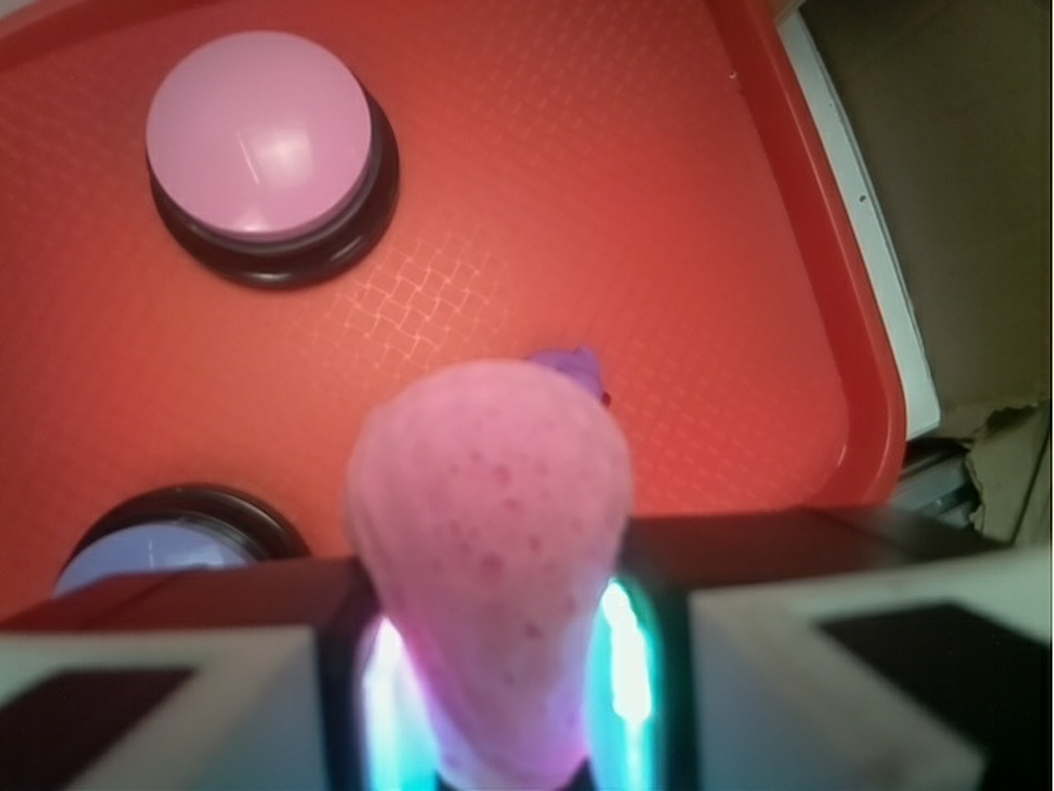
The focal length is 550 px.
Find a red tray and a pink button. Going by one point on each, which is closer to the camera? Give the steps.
Red tray: at (620, 190), depth ≈ 22.0 cm
Pink button: at (257, 124), depth ≈ 16.3 cm
Compare the depths: 16.3 < 22.0
Closer: pink button
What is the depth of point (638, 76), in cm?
22.4
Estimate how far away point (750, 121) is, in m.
0.23
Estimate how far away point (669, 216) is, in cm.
22.3
